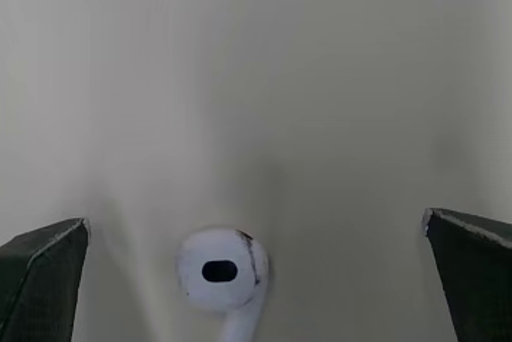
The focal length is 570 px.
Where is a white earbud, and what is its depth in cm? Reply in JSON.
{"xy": [222, 264], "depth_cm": 10.4}
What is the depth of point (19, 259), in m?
0.075
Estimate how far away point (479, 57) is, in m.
0.098
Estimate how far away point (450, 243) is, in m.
0.091
